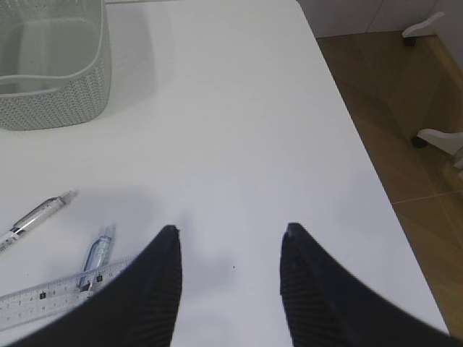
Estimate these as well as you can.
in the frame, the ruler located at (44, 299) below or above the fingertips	below
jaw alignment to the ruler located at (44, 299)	left 16.0 centimetres, down 16.8 centimetres
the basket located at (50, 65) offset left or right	left 21.6 centimetres
